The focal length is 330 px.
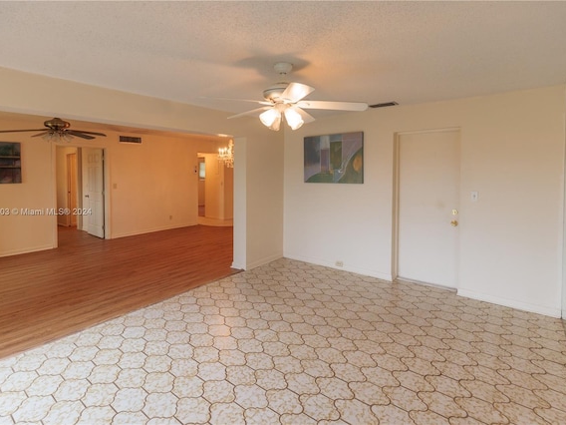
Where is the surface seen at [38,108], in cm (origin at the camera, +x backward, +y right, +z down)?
(-302, -223, -95)

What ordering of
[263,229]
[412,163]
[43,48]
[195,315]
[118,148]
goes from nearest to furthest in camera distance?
[43,48] < [195,315] < [412,163] < [263,229] < [118,148]

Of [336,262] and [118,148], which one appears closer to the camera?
[336,262]

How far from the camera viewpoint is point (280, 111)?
2.84 metres

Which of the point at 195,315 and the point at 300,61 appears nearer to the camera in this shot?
the point at 300,61

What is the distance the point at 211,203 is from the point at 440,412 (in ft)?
32.0

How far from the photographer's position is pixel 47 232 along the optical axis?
6.51m

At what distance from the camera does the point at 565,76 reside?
123 inches

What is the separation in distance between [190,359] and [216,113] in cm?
322

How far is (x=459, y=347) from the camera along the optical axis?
2.92 metres

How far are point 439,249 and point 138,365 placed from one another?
12.5ft

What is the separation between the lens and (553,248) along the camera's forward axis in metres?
3.53

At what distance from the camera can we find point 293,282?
4.62 meters

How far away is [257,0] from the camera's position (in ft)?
5.82

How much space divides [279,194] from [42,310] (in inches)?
142

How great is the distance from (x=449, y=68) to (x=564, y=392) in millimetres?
2641

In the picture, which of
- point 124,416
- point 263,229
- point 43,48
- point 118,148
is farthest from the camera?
point 118,148

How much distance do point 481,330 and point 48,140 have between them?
6.83m

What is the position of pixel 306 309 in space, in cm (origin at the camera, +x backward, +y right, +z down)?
(-371, 26, 109)

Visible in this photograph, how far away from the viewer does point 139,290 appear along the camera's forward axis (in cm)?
430

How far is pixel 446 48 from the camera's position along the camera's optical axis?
2.45 meters

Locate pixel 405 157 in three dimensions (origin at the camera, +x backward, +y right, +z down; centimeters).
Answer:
(-467, 172, -78)

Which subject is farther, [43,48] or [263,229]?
[263,229]
